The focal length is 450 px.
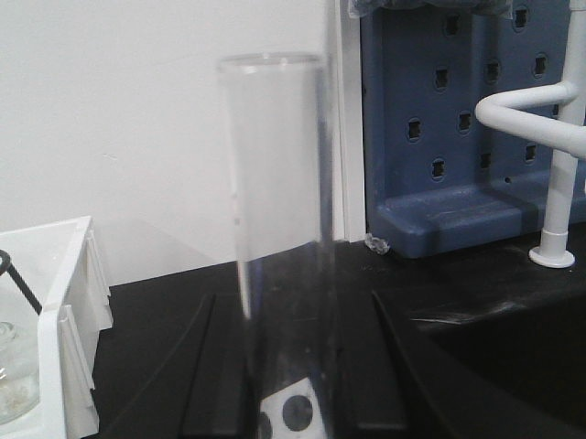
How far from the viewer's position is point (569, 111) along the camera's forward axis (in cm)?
43.8

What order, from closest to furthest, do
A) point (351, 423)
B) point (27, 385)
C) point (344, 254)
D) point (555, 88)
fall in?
point (351, 423)
point (27, 385)
point (555, 88)
point (344, 254)

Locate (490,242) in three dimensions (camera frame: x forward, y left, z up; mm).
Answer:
(555, -243, -45)

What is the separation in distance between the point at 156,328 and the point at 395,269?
26.9cm

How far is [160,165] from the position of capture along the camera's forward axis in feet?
1.712

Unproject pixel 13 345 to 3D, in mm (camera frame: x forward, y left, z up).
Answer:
(355, 215, -109)

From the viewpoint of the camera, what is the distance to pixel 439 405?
6.8 centimetres

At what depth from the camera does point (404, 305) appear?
45.8cm

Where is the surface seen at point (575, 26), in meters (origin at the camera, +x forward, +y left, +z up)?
(0.416, -0.261, 0.164)

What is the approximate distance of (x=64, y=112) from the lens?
1.572 ft

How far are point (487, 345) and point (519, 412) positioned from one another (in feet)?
1.369

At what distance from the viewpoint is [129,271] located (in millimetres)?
554

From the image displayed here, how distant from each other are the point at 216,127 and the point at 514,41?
0.371m

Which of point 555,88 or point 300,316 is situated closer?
point 300,316

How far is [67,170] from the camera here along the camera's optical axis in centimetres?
49.8

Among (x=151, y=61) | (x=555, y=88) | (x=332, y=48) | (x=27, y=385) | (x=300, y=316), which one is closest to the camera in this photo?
(x=300, y=316)

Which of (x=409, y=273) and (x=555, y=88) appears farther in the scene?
(x=409, y=273)

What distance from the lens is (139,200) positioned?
1.737 ft

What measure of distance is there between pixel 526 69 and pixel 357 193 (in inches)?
10.15

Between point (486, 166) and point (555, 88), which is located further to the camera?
point (486, 166)

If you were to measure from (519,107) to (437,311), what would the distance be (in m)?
0.207

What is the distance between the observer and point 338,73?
53.5cm

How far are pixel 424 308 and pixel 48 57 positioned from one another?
1.482 ft
